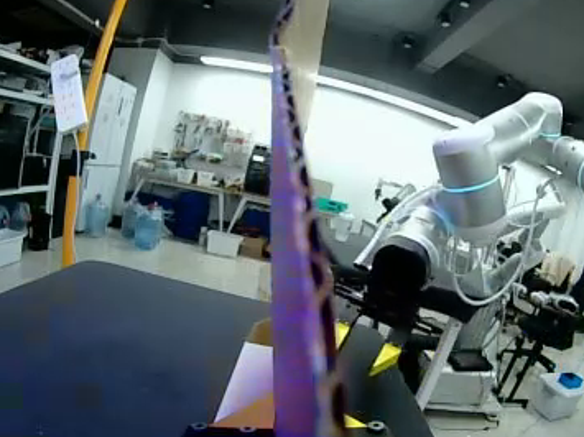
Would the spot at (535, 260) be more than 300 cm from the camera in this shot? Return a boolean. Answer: False
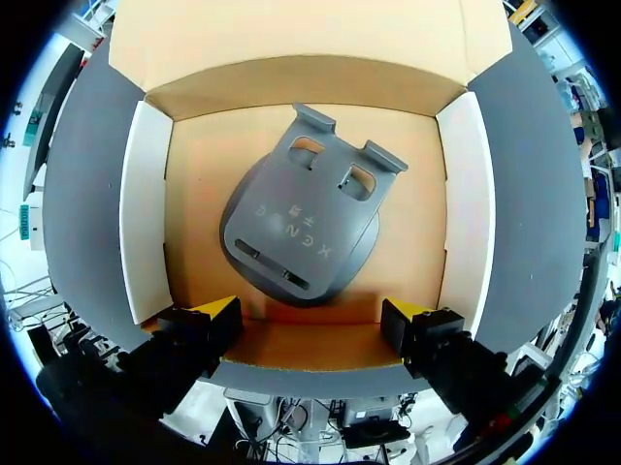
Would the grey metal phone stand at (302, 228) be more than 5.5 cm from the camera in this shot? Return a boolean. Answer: True
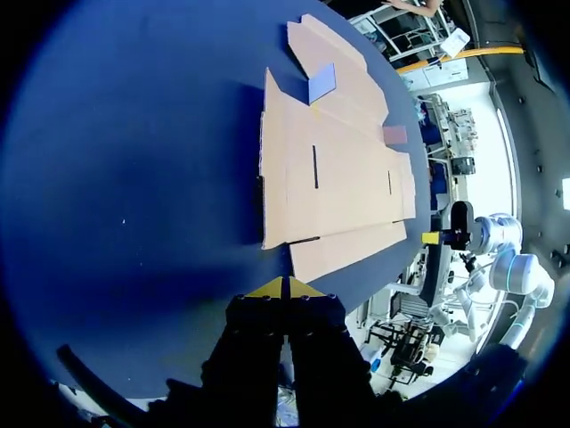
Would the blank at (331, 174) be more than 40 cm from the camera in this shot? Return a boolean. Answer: False
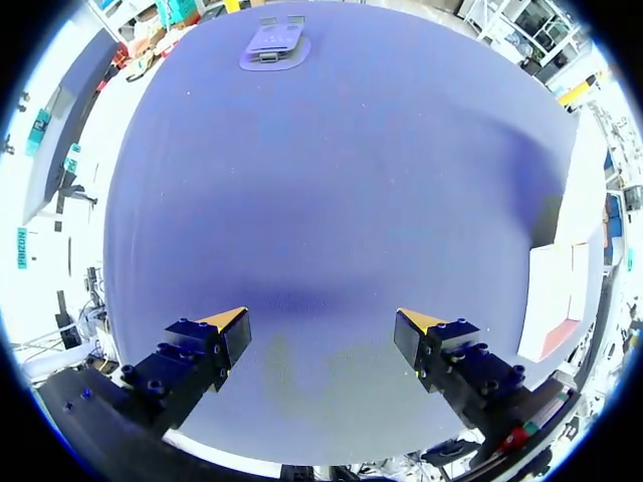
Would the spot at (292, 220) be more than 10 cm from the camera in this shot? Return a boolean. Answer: True
